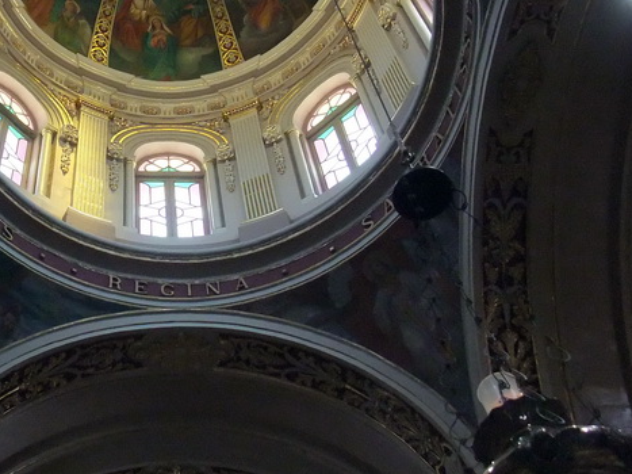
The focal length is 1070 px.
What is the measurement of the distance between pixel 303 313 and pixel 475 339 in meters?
1.77

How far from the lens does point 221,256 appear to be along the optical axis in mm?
11446

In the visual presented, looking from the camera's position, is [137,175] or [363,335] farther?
[137,175]

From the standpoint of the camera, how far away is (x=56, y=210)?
12.3 meters

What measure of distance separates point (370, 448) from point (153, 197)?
471cm

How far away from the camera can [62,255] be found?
35.7 ft

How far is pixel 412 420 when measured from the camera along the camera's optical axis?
10367 mm

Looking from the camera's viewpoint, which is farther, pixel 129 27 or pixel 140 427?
pixel 129 27

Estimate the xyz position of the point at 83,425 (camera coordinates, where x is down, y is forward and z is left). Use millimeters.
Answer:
(1938, 10854, 2380)

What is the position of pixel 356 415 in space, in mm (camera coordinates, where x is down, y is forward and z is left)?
(1743, 10758, -380)

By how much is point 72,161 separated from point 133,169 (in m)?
0.88

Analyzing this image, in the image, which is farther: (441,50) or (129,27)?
(129,27)

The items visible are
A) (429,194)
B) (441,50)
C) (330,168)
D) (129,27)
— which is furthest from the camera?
(129,27)

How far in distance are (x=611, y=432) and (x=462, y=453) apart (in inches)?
154

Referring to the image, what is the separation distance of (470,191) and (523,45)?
140 centimetres

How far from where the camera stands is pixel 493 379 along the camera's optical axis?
682cm

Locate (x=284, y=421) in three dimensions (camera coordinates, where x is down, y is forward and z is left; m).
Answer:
(1.91, 11.22, 0.33)

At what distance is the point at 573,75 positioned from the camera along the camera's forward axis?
9790 mm

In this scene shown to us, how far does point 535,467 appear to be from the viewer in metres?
5.89

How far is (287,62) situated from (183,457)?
19.9 feet

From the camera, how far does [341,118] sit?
13698mm

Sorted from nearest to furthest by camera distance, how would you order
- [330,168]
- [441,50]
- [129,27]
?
[441,50], [330,168], [129,27]

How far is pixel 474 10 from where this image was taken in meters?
10.1
